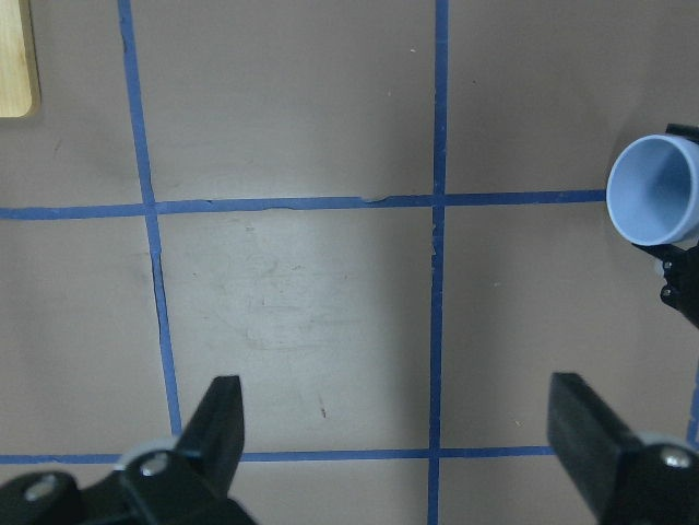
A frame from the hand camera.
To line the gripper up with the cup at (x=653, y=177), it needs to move 21 cm right.
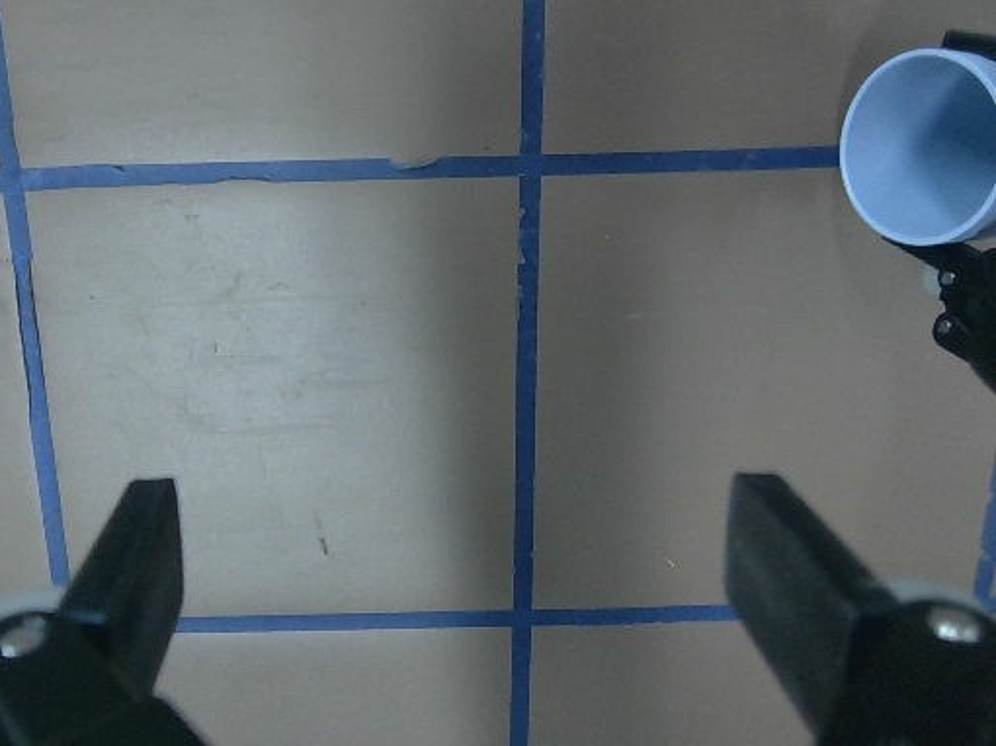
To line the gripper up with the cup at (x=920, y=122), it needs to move 21 cm right.
